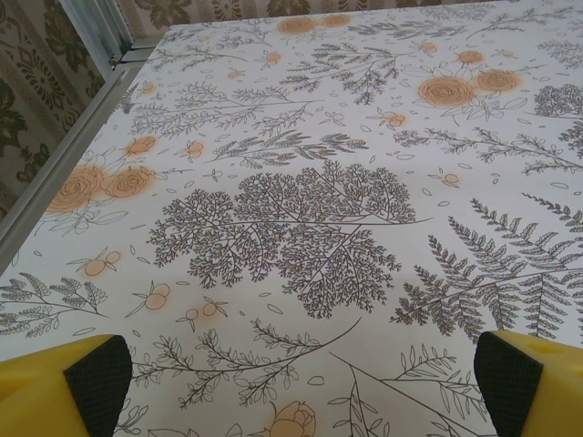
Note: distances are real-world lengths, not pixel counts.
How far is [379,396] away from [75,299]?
16.5cm

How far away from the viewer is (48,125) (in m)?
0.350

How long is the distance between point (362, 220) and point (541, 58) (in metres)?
0.221

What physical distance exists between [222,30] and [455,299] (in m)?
0.359

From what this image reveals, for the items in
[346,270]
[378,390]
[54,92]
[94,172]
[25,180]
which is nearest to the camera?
[378,390]

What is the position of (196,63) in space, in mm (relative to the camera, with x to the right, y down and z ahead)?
(-96, -152, 344)

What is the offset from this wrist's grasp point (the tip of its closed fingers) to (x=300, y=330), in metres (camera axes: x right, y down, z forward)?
(0.001, 0.018, 0.074)

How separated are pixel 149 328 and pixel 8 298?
0.301 ft

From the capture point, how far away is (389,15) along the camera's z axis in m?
0.361

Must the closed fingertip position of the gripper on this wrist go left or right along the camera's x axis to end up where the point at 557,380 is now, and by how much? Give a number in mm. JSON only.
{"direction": "right", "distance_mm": 47}

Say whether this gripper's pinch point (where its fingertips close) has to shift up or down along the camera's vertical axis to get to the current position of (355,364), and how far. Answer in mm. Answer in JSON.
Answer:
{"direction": "down", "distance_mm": 30}

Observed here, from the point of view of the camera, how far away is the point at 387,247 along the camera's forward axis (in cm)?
19.1

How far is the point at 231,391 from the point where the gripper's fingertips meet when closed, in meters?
0.079

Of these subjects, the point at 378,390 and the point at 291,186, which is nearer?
the point at 378,390

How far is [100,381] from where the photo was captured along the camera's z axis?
82 mm

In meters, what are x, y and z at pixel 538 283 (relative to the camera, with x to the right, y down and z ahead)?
(0.117, 0.031, 0.168)

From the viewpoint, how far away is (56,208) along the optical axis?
9.42 inches

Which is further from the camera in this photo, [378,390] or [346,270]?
[346,270]

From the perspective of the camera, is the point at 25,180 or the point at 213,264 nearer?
the point at 213,264

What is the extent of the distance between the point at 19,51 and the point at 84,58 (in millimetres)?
84

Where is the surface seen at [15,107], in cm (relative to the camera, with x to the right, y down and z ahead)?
(-24.9, -9.9, 31.3)

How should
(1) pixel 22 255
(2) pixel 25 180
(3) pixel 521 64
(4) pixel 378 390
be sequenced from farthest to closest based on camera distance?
(2) pixel 25 180
(3) pixel 521 64
(1) pixel 22 255
(4) pixel 378 390

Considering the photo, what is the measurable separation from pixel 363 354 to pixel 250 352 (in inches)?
2.02

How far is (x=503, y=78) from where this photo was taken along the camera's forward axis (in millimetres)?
272

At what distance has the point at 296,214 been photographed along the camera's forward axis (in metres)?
0.212

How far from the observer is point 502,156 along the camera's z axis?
0.222 m

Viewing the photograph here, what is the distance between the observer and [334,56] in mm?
321
